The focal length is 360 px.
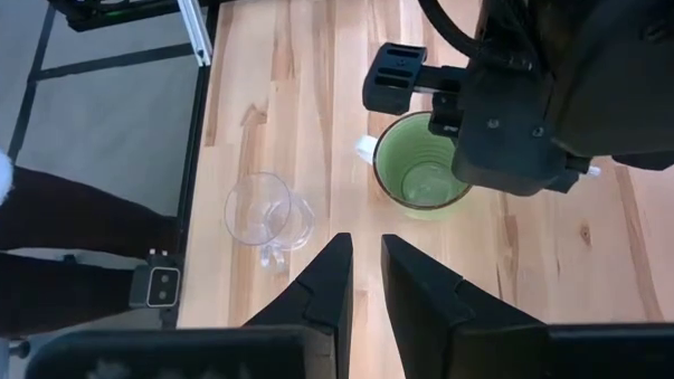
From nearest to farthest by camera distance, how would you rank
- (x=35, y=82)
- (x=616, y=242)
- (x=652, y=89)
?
(x=652, y=89) → (x=616, y=242) → (x=35, y=82)

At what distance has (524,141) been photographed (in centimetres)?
17.1

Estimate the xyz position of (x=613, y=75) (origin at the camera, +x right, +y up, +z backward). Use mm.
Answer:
(82, 34, -106)

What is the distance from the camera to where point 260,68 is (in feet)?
1.659

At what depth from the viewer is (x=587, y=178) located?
0.363m

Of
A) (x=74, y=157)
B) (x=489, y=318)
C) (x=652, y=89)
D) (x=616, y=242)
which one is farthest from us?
(x=74, y=157)

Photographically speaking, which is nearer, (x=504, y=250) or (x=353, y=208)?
(x=504, y=250)

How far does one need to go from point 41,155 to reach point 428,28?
194.8 centimetres

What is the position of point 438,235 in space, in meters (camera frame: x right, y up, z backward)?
(0.108, -0.049, -0.385)

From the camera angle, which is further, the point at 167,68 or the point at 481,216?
the point at 167,68

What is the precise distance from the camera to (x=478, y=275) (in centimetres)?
36.4

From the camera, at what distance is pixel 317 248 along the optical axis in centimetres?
41.5

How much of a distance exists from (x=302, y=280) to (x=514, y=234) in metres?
0.349

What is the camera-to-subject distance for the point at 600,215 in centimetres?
35.1

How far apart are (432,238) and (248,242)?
0.214 metres

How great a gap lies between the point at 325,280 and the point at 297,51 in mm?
474

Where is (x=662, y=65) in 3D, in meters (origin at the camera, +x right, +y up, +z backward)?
(0.091, 0.035, -0.099)

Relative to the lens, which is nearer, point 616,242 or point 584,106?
point 584,106

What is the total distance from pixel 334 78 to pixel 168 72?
4.719ft

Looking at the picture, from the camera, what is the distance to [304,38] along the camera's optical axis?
50.1 cm

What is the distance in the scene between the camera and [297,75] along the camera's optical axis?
48.6 cm

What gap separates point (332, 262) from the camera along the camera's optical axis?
8.3 centimetres

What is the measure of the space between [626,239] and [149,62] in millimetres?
1880
